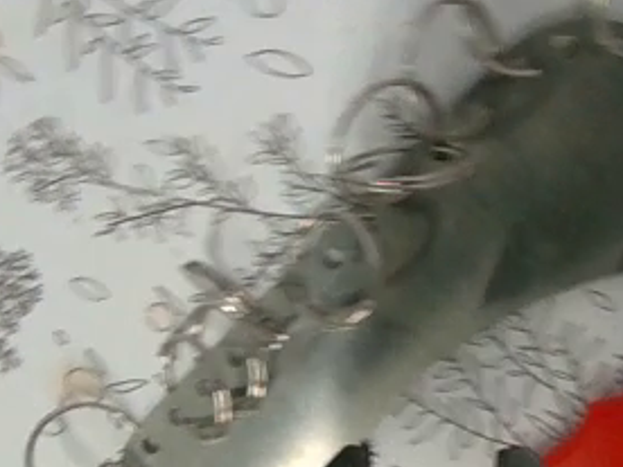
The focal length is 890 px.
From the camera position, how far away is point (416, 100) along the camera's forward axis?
0.550 ft

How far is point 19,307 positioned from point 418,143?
0.312ft

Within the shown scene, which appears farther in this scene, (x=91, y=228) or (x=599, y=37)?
(x=91, y=228)

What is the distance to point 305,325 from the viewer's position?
0.596 ft

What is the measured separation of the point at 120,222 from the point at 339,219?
0.05m

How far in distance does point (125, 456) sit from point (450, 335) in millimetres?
80

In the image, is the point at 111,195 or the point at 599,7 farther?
the point at 111,195

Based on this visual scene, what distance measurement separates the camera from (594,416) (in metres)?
0.17

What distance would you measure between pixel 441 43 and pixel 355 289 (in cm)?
4.9

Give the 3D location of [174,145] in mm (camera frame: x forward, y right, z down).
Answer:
(184, -26, -17)

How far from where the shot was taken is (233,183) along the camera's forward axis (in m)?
0.18

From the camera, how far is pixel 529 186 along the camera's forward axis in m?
0.16

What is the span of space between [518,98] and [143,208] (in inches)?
3.09

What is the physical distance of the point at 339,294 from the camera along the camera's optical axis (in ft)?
0.58

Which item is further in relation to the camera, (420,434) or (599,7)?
(420,434)

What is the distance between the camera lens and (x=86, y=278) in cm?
19.5

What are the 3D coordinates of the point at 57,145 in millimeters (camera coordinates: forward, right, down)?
(191, -51, -17)

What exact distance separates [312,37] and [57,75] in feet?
0.17

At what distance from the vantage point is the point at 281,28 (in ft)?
0.57

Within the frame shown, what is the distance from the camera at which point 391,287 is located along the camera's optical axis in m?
0.17

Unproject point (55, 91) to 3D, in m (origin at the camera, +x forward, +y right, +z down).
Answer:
(0.189, -0.050, -0.027)
